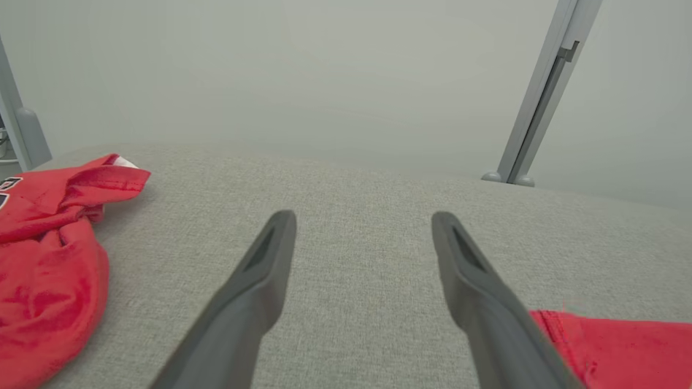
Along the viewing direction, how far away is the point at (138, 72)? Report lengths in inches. 27.9
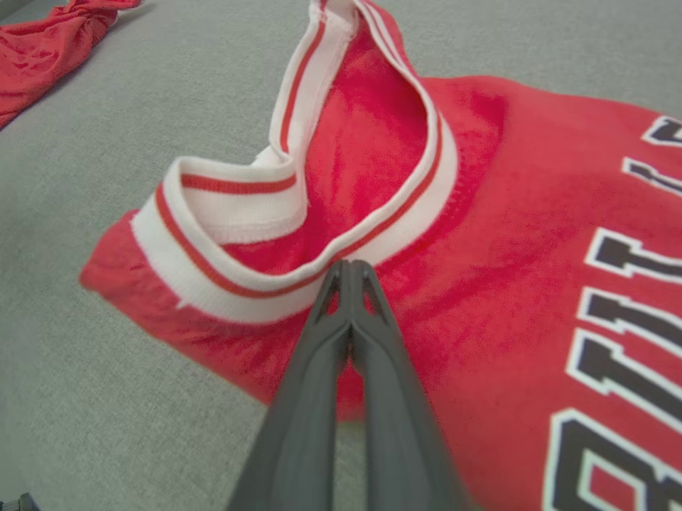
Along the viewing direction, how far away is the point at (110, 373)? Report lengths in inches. 6.3
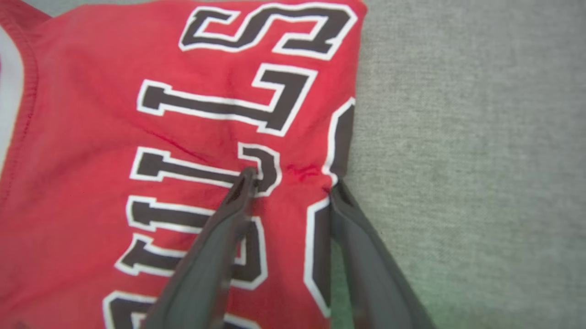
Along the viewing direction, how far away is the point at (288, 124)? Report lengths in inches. 3.5
